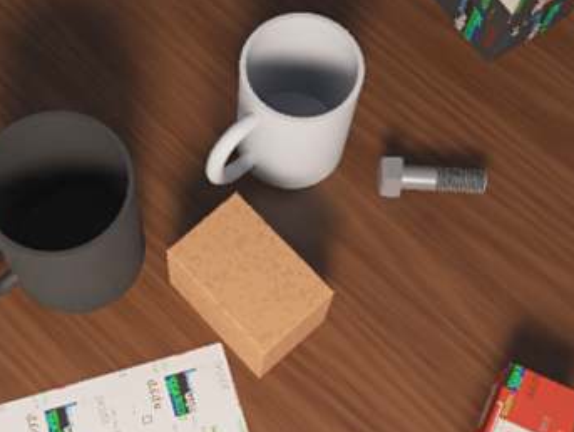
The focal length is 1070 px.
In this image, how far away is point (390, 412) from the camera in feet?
2.137

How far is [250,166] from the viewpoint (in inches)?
26.63

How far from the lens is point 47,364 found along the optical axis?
64.7 cm

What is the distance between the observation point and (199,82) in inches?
28.46

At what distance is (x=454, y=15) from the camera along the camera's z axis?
745 mm

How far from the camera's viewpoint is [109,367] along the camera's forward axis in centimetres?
64.9

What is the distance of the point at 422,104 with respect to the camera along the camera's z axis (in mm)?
728
